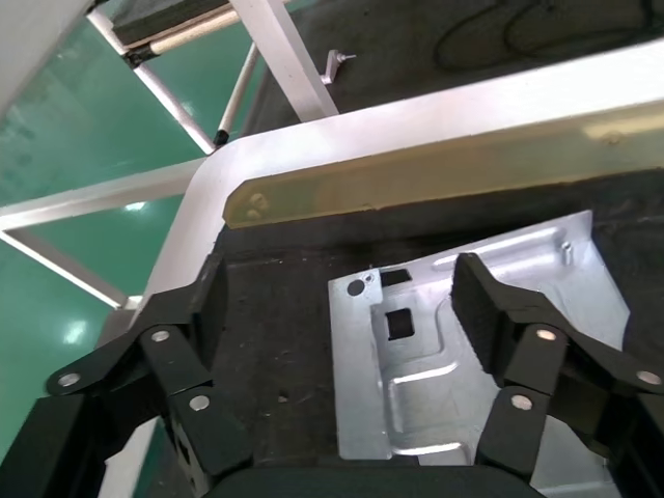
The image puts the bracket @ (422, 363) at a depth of 20.1 cm.
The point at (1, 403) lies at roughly 94.9 cm from the camera.
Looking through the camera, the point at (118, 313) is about 102.3 cm away.
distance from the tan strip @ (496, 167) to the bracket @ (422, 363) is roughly 11.2 cm
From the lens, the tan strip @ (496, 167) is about 24.1 cm away.
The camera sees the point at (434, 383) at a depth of 19.4 cm.
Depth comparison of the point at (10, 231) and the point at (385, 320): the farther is the point at (10, 231).
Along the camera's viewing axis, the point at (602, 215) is 20.3 cm out.
